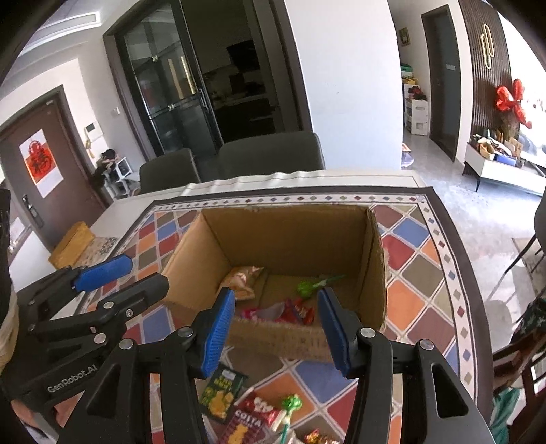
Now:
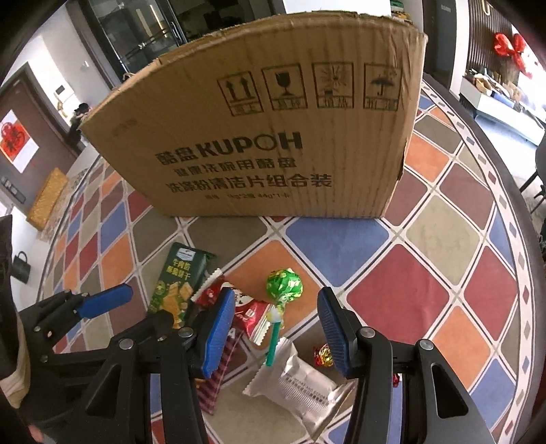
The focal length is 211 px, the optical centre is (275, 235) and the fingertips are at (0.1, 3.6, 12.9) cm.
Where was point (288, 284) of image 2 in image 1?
[294, 403]
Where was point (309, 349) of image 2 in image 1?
[303, 434]
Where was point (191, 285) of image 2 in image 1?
[233, 394]
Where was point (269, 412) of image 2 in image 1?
out of view
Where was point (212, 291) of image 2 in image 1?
[249, 401]
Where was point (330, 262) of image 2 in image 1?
[320, 390]
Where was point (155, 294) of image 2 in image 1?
[205, 394]
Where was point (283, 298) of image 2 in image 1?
[290, 410]
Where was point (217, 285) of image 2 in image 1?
[251, 397]
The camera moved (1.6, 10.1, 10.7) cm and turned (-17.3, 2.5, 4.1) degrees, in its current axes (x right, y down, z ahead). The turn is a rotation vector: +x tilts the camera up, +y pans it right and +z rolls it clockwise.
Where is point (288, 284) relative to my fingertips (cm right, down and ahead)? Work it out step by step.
Same point in image 1: (294, 403)
Lens distortion: too large to triangulate
Estimated depth ~ 13.8 cm
Right of the camera = (x - centre x) * depth / focal length = (288 - 275) * 13.8 / 211 = 0.9 cm
Down from the camera = (y - centre y) * depth / focal length = (284 - 235) * 13.8 / 211 = 3.2 cm
From the fingertips = (right, down, depth) - fingertips = (0.9, 3.2, 13.8) - (0.1, 3.6, 12.9) = (0.8, -0.4, 0.9) cm
Between the fingers? maybe
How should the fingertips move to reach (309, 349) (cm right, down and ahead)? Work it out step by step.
Same point in image 1: (303, 434)
Lens distortion: too large to triangulate
Estimated depth ~ 13.2 cm
Right of the camera ~ 2.4 cm
Down from the camera ~ 8.1 cm
From the fingertips = (right, down, depth) - fingertips = (2.4, 8.1, 13.2) - (0.1, 3.6, 12.9) = (2.3, 4.5, 0.3) cm
Between the fingers? no
